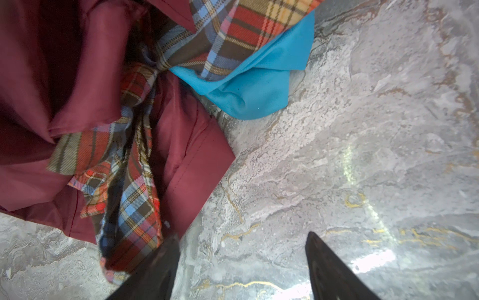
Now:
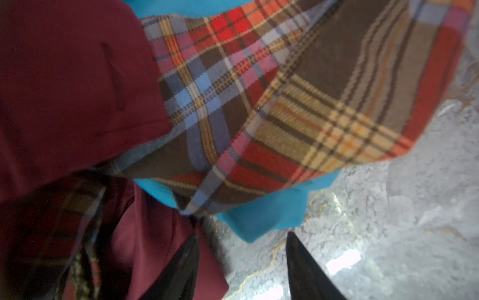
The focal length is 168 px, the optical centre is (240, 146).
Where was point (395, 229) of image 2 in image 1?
[356, 98]
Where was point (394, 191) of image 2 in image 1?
[355, 70]
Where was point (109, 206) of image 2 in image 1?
[157, 99]
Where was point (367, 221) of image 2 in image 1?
[335, 96]
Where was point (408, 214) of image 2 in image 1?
[366, 85]
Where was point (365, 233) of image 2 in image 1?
[334, 105]
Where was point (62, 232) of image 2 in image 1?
[137, 83]
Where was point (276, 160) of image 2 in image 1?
[251, 16]
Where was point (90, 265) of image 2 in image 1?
[146, 134]
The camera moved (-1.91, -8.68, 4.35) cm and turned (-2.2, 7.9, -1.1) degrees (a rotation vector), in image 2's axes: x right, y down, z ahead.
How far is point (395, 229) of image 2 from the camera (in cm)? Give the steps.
In image 1: (356, 98)
Lens distortion: small
Without the rotation = (356, 98) rotated by (2.2, -7.9, 1.1) degrees = (326, 97)
Parallax in y = 97 - 229 = -132 px
Pixels from centre = 97 - 146 = -49 px
Depth = (focal length * move down - pixels from centre * move ahead) / parallax = (168 * (-8.68) - (-49) * 4.35) / (-132) = (-1458.24 - (-213.15)) / (-132) = -1245.09 / (-132) = 9.4 cm
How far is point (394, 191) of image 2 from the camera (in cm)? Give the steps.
In image 1: (355, 70)
Lens distortion: small, but non-square pixels can throw off triangulation
Depth by eye ~ 10.2 cm
